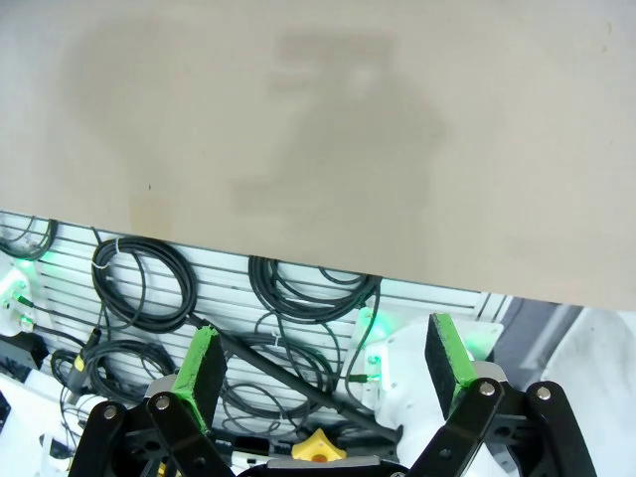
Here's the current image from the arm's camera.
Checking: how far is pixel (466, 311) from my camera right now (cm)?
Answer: ~52.4 cm
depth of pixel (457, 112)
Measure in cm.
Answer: ~25.4 cm
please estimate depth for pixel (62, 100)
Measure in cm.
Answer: ~25.5 cm
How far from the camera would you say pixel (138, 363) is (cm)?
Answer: ~61.8 cm
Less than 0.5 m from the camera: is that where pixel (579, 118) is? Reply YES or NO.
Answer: YES
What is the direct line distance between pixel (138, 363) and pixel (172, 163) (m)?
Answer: ~0.497 m
